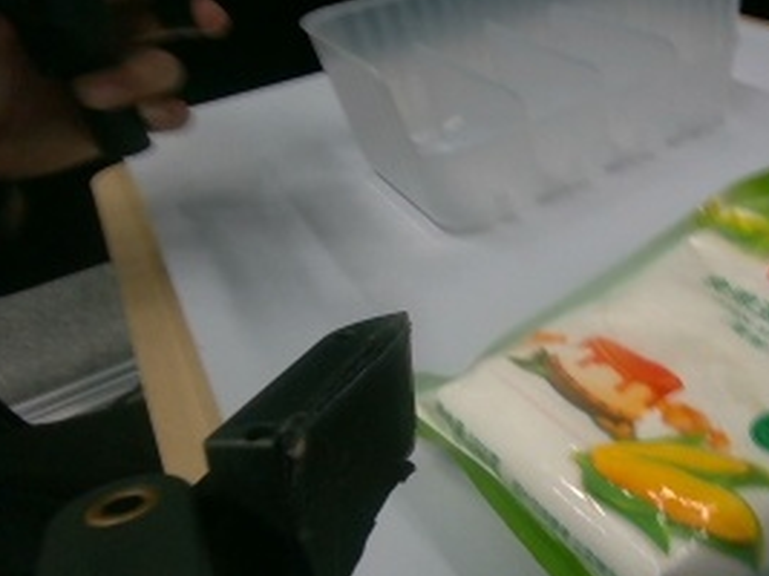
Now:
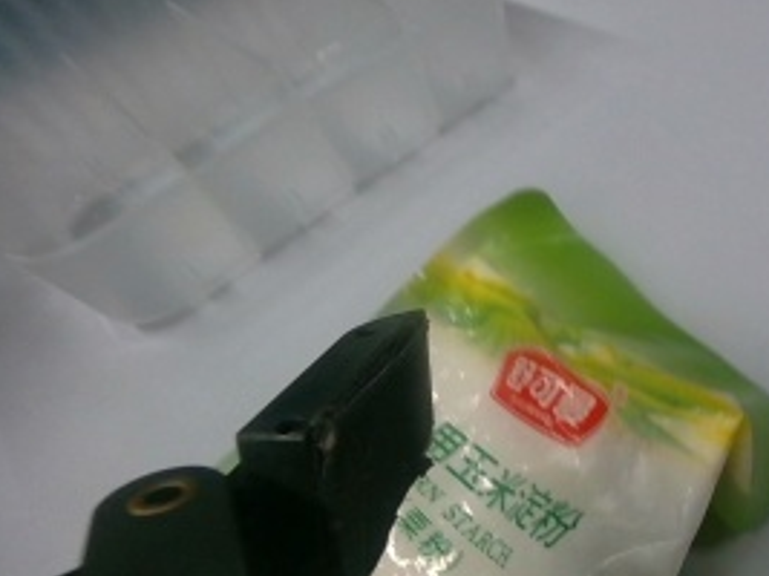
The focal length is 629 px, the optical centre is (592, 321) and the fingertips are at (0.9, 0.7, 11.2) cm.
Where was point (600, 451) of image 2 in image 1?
out of view
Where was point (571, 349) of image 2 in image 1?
out of view
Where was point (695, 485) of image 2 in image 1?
out of view
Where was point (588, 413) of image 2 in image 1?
out of view
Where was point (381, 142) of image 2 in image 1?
[632, 141]
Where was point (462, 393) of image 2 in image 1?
[745, 274]
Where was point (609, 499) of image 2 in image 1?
out of view
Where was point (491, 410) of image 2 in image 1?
out of view
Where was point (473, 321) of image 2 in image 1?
[744, 237]
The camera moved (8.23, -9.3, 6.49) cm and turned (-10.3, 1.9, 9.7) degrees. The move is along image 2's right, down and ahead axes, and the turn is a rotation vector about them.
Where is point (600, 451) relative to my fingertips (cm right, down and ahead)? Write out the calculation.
In image 1: out of view, so can't triangulate
Depth by eye ~ 15.2 cm
Right of the camera = (x - centre x) * depth / focal length = (600 - 592) * 15.2 / 629 = 0.2 cm
Down from the camera = (y - centre y) * depth / focal length = (451 - 321) * 15.2 / 629 = 3.1 cm
Offset = (right, down, depth) - fingertips = (0.2, 3.1, 15.2) - (0.9, 0.7, 11.2) = (-0.7, 2.4, 4.0) cm
Is that point where the fingertips would close? no
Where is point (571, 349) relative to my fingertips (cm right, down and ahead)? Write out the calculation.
In image 1: out of view, so can't triangulate
Depth by eye ~ 17.4 cm
Right of the camera = (x - centre x) * depth / focal length = (571 - 592) * 17.4 / 629 = -0.6 cm
Down from the camera = (y - centre y) * depth / focal length = (349 - 321) * 17.4 / 629 = 0.8 cm
Offset = (right, down, depth) - fingertips = (-0.6, 0.8, 17.4) - (0.9, 0.7, 11.2) = (-1.5, 0.1, 6.2) cm
Is that point where the fingertips would close? no
